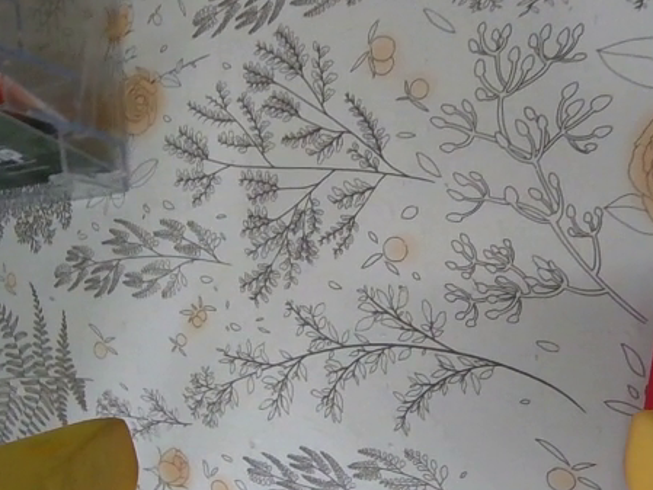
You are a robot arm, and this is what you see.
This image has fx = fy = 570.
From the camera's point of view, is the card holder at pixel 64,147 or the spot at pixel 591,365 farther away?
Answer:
The card holder at pixel 64,147.
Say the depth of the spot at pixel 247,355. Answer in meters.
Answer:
0.232 m.
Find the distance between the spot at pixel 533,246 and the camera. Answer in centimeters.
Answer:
17.2 cm.
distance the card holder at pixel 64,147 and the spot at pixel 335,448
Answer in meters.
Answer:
0.162 m.
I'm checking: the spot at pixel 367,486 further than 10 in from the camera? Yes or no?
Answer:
No.
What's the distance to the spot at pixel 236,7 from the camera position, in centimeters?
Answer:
22.5 cm.
